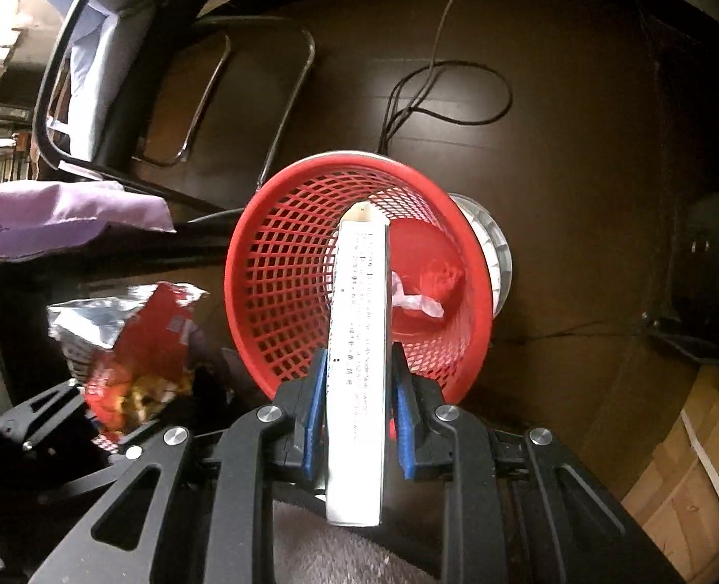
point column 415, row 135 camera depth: 56.2cm
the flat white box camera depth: 9.3cm
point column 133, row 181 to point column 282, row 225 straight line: 34.8cm
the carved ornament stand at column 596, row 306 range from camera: carved ornament stand not visible
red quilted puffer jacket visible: no
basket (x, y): column 283, row 282
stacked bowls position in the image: not in the image
